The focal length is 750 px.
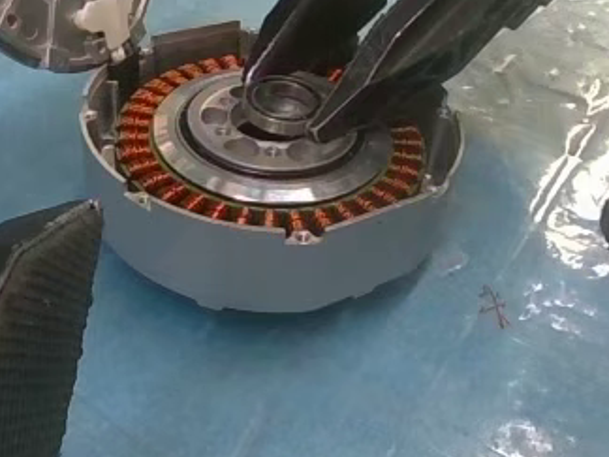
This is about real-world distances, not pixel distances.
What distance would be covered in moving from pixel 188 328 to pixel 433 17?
0.316ft

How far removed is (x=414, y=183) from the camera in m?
0.181

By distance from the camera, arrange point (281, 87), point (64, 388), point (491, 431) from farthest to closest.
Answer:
point (281, 87)
point (491, 431)
point (64, 388)

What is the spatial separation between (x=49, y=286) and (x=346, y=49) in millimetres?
148

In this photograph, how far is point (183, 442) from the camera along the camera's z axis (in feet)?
0.522

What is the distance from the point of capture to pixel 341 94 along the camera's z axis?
180mm

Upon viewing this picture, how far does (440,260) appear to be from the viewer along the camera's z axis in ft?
0.685

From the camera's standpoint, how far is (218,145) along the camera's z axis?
0.590ft

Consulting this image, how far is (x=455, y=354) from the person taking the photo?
184 millimetres

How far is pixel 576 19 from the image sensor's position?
33.3 centimetres

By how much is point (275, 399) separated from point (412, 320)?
0.140 ft

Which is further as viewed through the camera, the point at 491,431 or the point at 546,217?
the point at 546,217

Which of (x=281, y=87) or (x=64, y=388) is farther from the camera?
(x=281, y=87)

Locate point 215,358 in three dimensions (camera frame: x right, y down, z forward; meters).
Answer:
(-0.021, 0.030, 0.177)

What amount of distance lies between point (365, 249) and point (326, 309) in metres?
0.029

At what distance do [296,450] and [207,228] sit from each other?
0.166 feet

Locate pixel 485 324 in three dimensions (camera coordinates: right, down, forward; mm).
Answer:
(46, 24, 193)

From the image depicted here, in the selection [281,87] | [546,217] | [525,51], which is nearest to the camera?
[281,87]

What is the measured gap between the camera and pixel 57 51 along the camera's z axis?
18.1 cm

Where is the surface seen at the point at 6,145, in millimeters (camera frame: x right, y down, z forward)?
(-92, -25, 222)

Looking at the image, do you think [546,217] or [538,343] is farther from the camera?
[546,217]

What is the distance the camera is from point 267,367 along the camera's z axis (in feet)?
0.579

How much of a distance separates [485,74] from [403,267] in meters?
0.134
